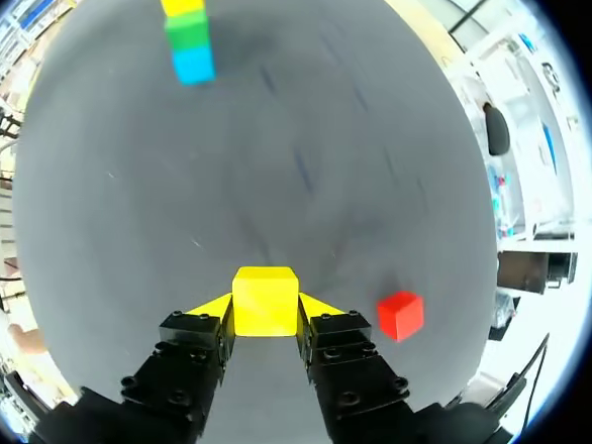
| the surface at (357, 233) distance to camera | 169 mm. |
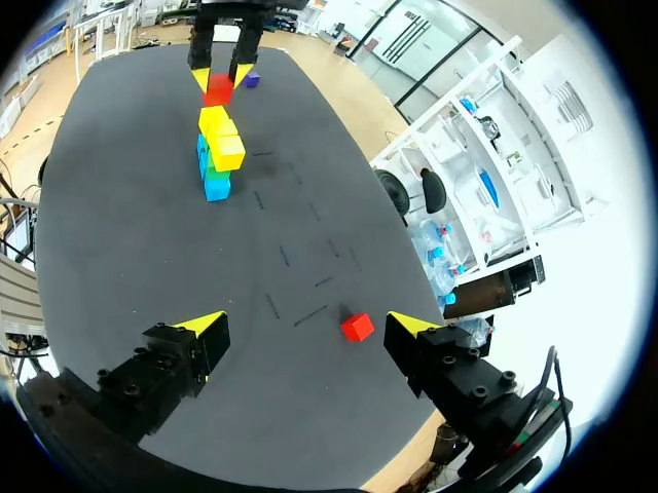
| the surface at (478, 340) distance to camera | 1203 mm. |
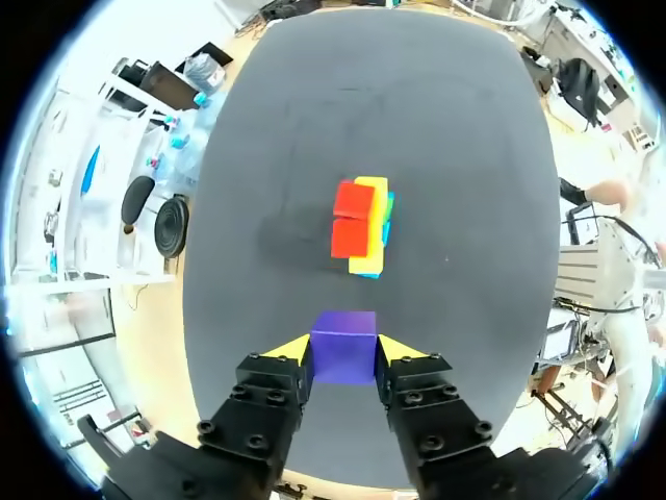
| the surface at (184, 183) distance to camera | 968 mm. |
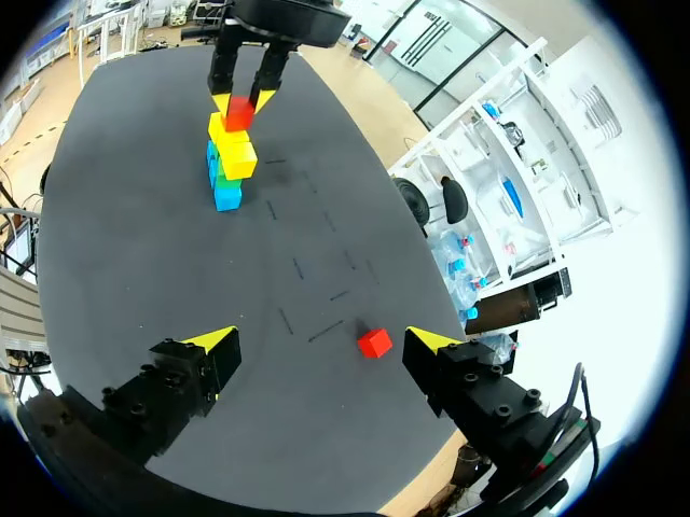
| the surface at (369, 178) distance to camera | 438 mm. |
